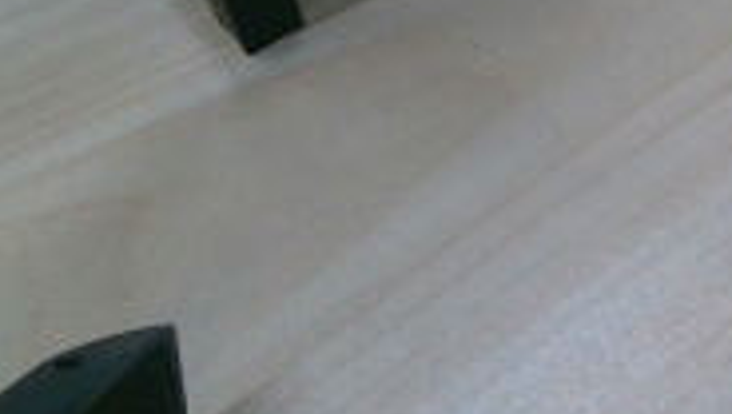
Question: Where along the depth axis is point x=650, y=392, counting from the camera? Tell me briefly.
Answer: Approximately 12.2 centimeters.

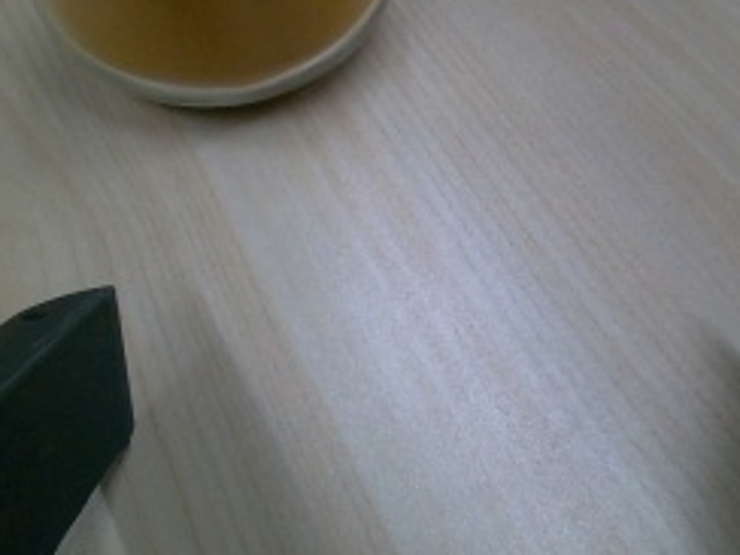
Question: Where along the depth axis is point x=180, y=356, counting from the camera? Tell me briefly.
Answer: Approximately 7.2 centimeters.

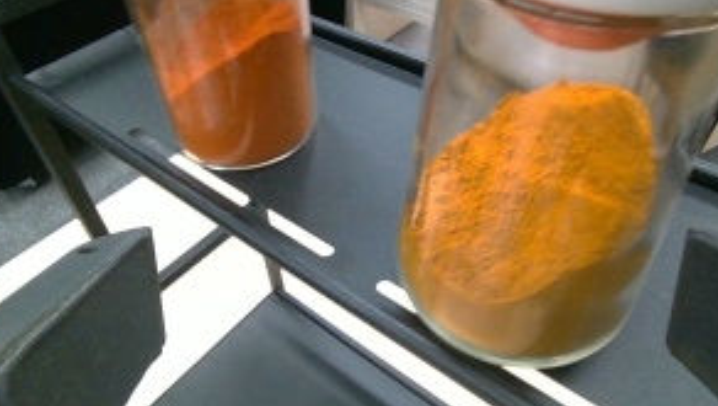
Question: Where along the depth axis is point x=25, y=97, counting from the camera? Tell me briefly.
Answer: Approximately 24.8 centimeters.

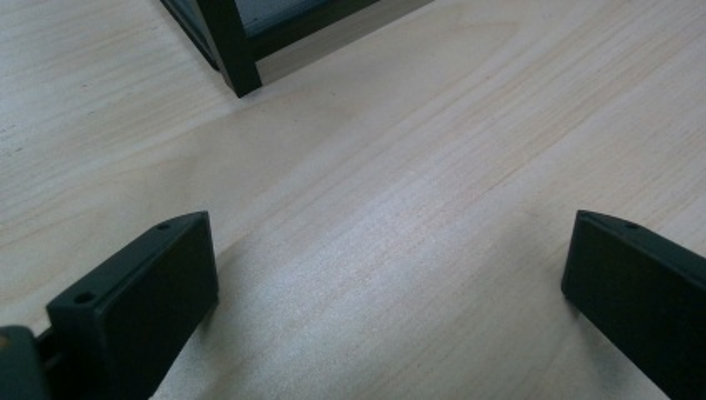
Question: Where along the depth axis is point x=438, y=187, counting from the camera? Tell me briefly.
Answer: Approximately 13.9 centimeters.

